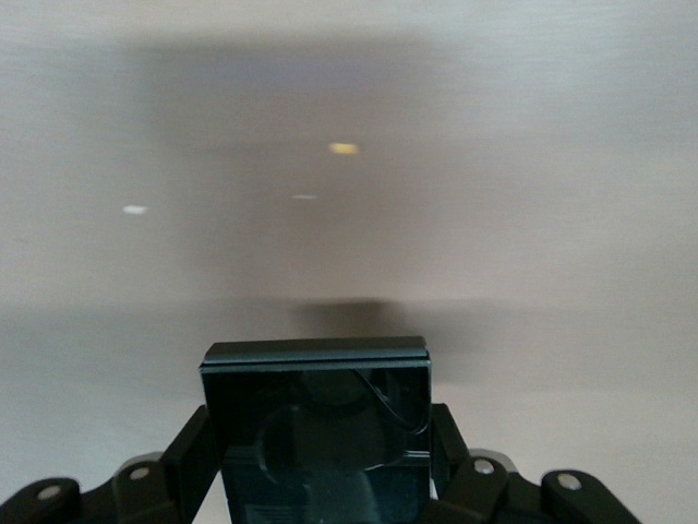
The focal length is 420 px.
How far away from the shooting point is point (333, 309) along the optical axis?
17.5 centimetres

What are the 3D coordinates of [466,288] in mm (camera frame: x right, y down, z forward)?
(45, 10, 168)

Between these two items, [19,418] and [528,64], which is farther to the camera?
[19,418]

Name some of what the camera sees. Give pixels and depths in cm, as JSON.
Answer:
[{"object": "phone", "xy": [317, 431], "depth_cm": 13.5}]

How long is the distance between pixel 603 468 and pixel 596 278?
10.7cm

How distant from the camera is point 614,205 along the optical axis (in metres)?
0.15

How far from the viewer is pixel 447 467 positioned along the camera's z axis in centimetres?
11.9

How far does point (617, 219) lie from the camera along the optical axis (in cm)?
15.3

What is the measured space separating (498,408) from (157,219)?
0.551 feet

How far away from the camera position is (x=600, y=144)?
0.14 m

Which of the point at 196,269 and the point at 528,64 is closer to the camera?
the point at 528,64

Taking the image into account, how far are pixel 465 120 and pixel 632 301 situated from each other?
100 millimetres

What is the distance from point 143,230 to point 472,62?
0.13m

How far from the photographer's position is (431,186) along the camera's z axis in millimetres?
151

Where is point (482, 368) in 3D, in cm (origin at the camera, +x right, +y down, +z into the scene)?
(5.7, 4.6, 18.4)

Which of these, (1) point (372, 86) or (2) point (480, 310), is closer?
(1) point (372, 86)

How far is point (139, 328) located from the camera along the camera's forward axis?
0.18 m

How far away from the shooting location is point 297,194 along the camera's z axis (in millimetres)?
155
